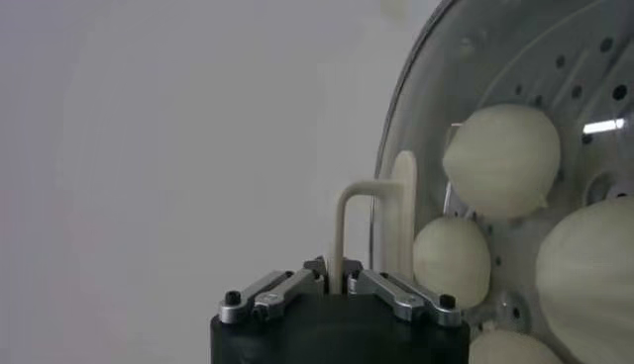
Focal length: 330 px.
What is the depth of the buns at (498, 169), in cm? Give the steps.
Actual size ≈ 7.6 cm
Opposite edges: (485, 216), (518, 105)
Apparent size = √((518 − 485)² + (216 − 105)²) = 116 px
Depth = focal length × actual size ÷ apparent size = 330 × 7.6 ÷ 116 = 21.6 cm
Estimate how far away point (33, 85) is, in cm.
50.0
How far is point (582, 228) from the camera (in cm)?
13.4
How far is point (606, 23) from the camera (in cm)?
17.1
